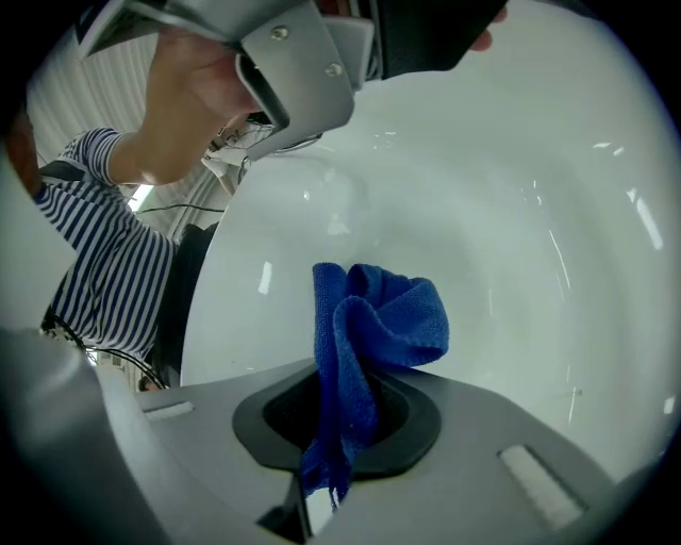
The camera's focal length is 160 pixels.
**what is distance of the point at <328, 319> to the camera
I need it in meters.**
0.092

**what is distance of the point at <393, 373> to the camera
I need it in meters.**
0.075

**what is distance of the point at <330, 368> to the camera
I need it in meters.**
0.080

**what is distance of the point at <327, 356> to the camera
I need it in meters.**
0.083

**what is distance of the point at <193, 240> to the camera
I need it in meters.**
0.335

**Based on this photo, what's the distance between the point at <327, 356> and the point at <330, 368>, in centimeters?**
0.7

